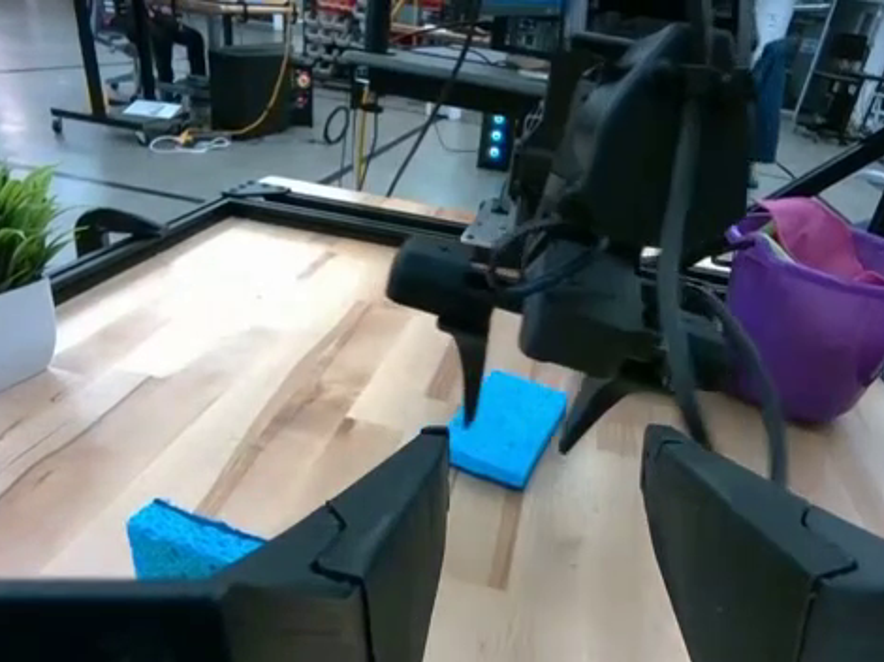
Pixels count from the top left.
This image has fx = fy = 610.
[request] If something struck the blue sponge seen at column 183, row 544 on its left as seen in the photo, would the blue sponge move toward the edge or the middle of the frame?
[reply] the middle
[request] If the blue sponge gets towed away from the middle of the image, which side goes last, right or left?
[reply] right
